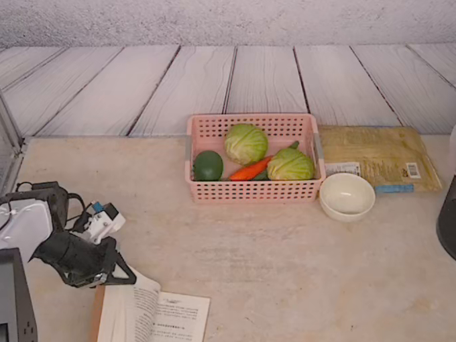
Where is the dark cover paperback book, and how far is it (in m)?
(144, 339), 0.833 m
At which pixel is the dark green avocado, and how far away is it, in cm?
(207, 165), 112.6 cm
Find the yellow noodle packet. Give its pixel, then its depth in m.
(396, 159), 1.163 m
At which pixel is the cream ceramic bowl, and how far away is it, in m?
(345, 197), 1.082 m
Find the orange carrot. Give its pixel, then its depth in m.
(247, 172), 1.141 m
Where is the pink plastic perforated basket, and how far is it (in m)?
(204, 133), 1.210 m
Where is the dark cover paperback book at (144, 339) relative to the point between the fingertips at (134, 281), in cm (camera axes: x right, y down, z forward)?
2.9, 8.2, -6.7
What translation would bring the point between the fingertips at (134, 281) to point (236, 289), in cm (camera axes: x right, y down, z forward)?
18.2, 3.1, 7.5
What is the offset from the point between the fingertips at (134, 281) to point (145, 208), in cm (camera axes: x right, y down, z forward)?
-1.3, -11.5, 20.0
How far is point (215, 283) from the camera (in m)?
0.985
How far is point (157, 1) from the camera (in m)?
1.003
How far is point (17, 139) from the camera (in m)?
1.258
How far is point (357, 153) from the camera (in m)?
1.164
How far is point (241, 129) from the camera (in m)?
1.150
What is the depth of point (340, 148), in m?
1.177
